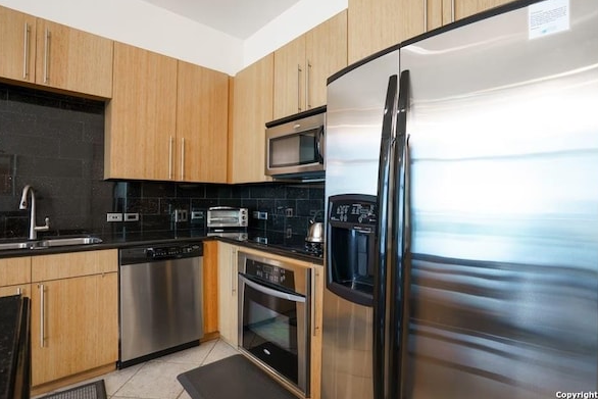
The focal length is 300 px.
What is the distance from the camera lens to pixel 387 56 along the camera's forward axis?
1.12 meters

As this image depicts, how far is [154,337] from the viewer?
2115 millimetres

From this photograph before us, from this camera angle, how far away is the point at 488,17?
0.89m

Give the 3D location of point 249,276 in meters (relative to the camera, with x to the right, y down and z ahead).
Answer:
(-0.34, 0.52, 2.07)

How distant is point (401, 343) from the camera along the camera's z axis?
1.03m

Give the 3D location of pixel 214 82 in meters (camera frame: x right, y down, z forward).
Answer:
(-0.75, -1.04, 2.62)

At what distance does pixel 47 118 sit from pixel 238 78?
58.2 inches

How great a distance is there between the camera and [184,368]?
2069mm

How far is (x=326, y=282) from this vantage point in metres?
1.37

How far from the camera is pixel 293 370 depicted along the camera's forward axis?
1.76 m

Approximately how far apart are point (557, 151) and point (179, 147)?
239 cm

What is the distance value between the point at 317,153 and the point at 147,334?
170 cm

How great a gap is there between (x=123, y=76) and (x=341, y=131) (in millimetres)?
1843

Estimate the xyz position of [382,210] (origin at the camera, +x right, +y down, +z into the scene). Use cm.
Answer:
(29, 4, 103)

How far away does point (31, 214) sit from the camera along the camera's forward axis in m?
2.10

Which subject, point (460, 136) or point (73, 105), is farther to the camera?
point (73, 105)

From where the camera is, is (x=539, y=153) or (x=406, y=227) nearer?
(x=539, y=153)

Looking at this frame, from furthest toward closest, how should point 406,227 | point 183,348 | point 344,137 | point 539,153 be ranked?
1. point 183,348
2. point 344,137
3. point 406,227
4. point 539,153

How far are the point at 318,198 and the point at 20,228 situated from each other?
83.5 inches

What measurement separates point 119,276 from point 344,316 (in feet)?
5.04

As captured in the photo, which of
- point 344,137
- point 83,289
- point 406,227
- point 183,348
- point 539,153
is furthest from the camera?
point 183,348

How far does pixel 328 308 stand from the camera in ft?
4.51
